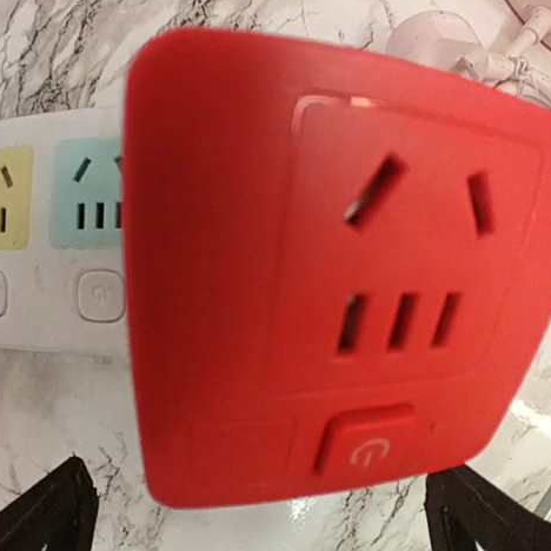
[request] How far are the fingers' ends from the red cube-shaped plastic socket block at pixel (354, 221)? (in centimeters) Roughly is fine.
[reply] ~8 cm
